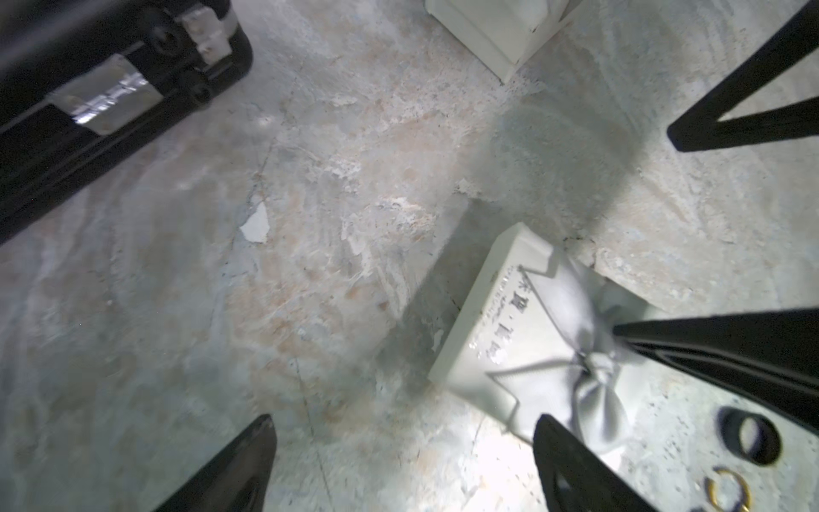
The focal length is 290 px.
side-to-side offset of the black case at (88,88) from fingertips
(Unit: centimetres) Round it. 13cm to the left
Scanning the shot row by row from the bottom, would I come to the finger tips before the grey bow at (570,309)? Yes
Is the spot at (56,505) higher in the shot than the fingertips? No
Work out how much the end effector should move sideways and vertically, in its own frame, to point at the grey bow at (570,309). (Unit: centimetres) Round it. 7cm to the right and 2cm up
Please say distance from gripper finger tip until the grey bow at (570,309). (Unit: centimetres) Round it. 8cm
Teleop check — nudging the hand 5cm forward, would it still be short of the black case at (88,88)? Yes
